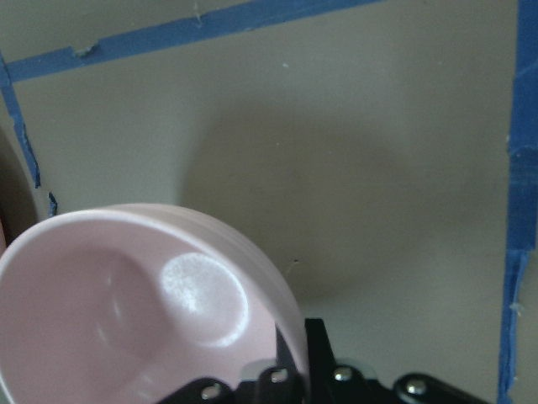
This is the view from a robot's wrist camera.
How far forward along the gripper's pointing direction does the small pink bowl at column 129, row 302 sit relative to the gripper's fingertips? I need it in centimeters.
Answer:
About 2 centimeters
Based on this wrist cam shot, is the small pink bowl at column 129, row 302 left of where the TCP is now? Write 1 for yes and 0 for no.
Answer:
1
